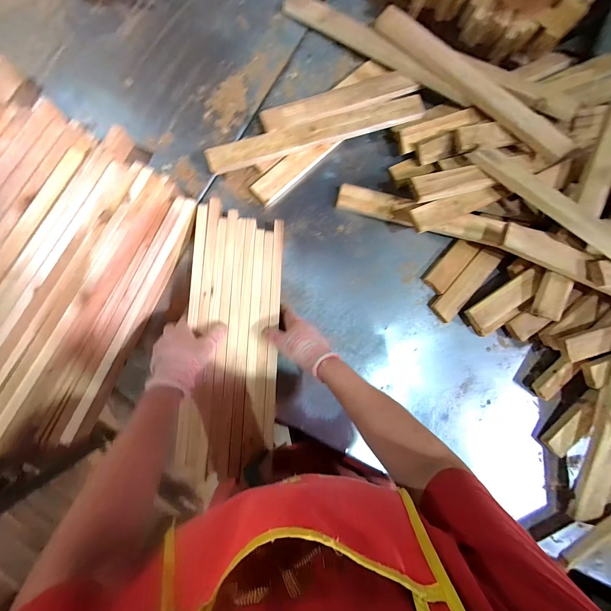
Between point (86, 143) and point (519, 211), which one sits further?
point (519, 211)

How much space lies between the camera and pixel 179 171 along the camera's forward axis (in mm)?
603

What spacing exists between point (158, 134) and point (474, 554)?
0.854 metres

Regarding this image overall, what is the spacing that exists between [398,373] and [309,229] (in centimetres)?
37.9

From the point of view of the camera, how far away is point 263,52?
661 millimetres

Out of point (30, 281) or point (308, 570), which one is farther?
point (30, 281)

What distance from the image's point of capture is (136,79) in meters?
0.622

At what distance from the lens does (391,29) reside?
2.047 ft

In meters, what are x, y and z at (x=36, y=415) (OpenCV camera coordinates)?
(-0.468, 0.191, 0.469)

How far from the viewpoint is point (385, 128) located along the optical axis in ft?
2.125

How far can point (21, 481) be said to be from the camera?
2.747ft

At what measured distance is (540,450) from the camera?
24.34 inches

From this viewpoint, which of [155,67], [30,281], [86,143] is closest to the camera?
[30,281]

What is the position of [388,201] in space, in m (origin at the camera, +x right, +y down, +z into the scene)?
(0.185, -0.233, 0.603)

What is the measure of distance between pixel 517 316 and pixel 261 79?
2.692 ft

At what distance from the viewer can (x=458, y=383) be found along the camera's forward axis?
0.609 m

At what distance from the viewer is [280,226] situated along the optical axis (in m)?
0.557

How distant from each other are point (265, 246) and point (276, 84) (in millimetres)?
433

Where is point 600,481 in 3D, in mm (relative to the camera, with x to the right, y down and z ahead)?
(616, 368, 565)

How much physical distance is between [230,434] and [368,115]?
742 millimetres

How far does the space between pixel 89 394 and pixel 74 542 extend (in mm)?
278

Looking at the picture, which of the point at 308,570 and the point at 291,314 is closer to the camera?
the point at 308,570

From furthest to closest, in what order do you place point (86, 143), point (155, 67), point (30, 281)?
point (155, 67)
point (86, 143)
point (30, 281)
